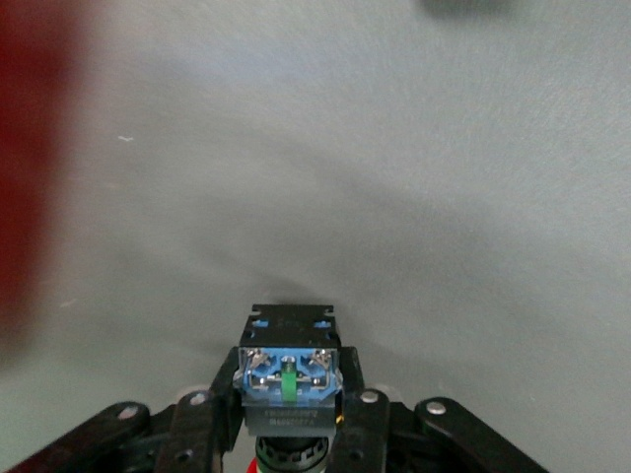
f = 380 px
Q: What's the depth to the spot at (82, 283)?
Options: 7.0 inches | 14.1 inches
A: 7.0 inches
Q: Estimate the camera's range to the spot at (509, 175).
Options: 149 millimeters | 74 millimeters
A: 149 millimeters
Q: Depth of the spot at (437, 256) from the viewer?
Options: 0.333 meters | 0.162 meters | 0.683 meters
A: 0.162 meters
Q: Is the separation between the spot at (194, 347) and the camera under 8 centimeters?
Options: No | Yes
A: No
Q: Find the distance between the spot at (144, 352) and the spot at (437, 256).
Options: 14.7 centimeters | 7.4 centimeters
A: 14.7 centimeters
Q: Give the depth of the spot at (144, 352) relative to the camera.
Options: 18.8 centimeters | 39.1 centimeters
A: 18.8 centimeters
